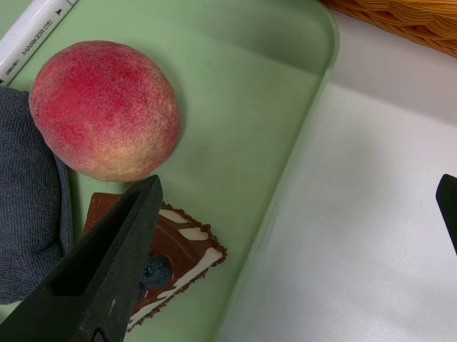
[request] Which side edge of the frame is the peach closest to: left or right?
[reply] left
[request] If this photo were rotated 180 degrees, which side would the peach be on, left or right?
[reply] right
